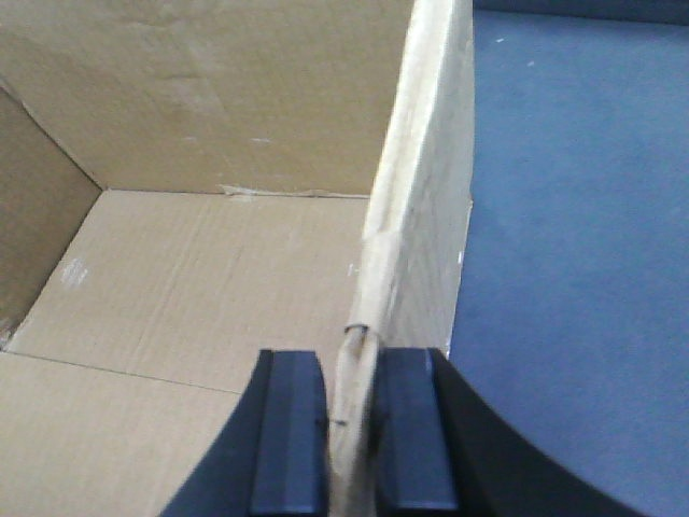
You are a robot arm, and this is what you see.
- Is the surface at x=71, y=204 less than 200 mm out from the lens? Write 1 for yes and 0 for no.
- 0
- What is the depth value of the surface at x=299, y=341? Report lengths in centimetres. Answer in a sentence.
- The z-distance from the camera to the surface at x=299, y=341 is 32.1 cm.
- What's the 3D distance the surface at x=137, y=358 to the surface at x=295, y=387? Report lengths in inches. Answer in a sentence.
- The distance from the surface at x=137, y=358 to the surface at x=295, y=387 is 11.0 in.
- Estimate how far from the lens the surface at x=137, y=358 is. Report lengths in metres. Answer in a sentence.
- Measured from the camera, the surface at x=137, y=358 is 0.342 m away.
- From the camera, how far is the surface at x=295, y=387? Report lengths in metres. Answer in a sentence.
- The z-distance from the camera to the surface at x=295, y=387 is 0.094 m.
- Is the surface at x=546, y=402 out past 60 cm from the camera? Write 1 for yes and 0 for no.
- 0
